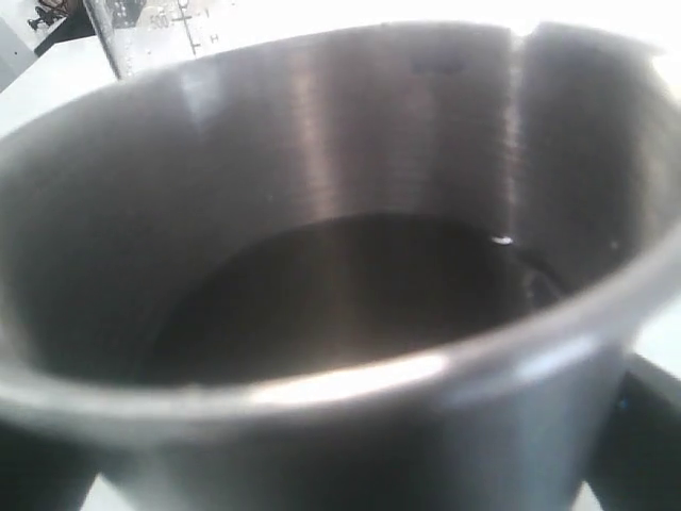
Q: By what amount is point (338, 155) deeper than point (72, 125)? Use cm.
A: Something like 3.7 centimetres.
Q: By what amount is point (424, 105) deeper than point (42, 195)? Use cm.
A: Something like 3.0 centimetres.
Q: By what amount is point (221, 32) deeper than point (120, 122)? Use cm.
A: Something like 12.2 centimetres.
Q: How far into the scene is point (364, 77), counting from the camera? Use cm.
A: Estimated at 11.5 centimetres.
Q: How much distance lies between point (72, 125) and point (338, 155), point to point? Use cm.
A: About 5.8 centimetres.
